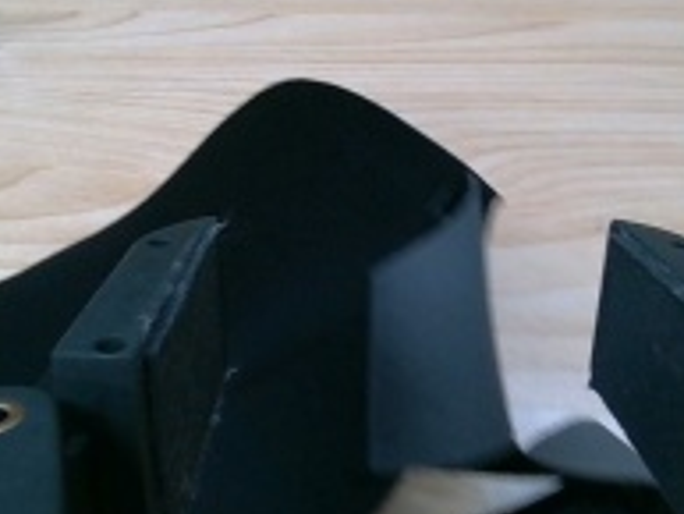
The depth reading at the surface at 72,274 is 23.4 centimeters.
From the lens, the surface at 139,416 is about 7.2 centimeters away.
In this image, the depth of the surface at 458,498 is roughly 16.9 centimeters.
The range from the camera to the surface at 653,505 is 15.1 centimeters.
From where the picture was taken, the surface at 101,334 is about 7.4 centimeters away.
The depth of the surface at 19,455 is 6.3 centimeters.
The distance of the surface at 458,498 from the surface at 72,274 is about 13.4 centimeters.
